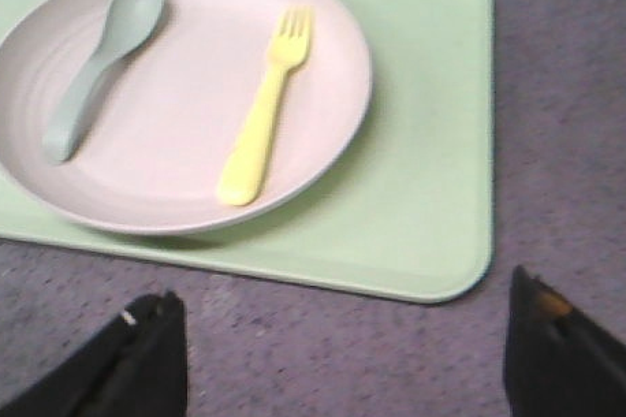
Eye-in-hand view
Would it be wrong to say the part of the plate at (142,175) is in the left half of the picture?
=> No.
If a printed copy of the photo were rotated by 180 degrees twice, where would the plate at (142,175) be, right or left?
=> Left.
